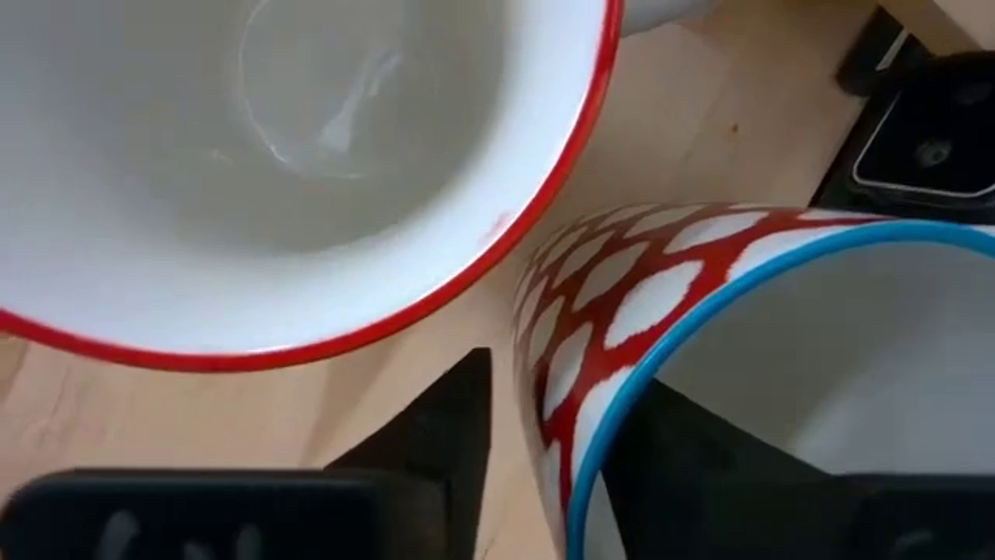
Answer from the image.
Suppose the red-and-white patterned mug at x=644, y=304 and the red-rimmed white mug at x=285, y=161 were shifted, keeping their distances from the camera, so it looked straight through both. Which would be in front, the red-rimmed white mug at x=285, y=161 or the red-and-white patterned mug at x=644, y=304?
the red-and-white patterned mug
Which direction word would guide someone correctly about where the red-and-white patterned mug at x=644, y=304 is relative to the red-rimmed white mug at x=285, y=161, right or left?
right
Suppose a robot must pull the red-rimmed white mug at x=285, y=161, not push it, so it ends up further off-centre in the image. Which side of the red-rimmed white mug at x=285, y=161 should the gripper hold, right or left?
left
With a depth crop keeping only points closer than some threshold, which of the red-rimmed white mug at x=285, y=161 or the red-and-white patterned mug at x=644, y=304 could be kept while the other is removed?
the red-and-white patterned mug
